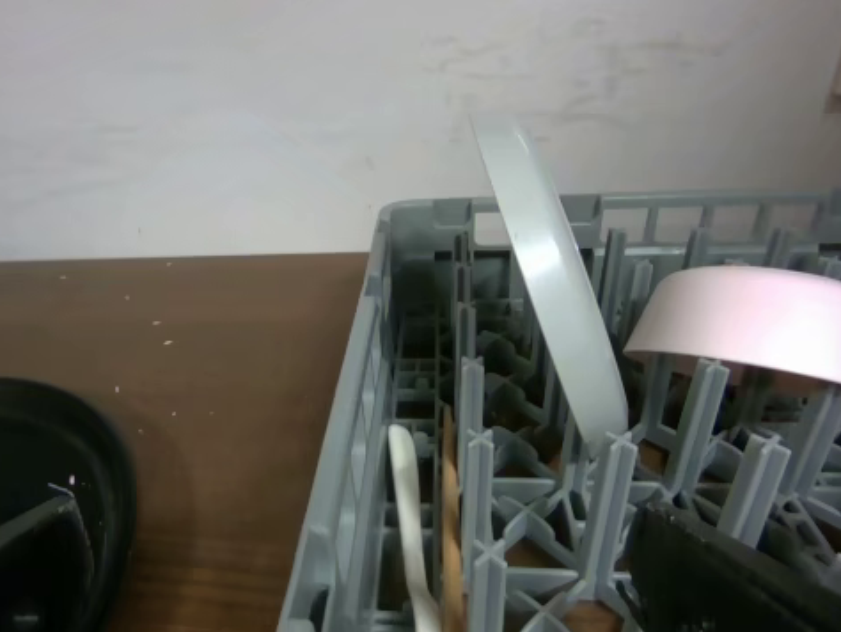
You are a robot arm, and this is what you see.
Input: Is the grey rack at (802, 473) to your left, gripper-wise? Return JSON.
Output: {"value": false}
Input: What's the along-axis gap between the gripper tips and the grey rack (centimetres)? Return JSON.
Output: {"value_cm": 15.1}
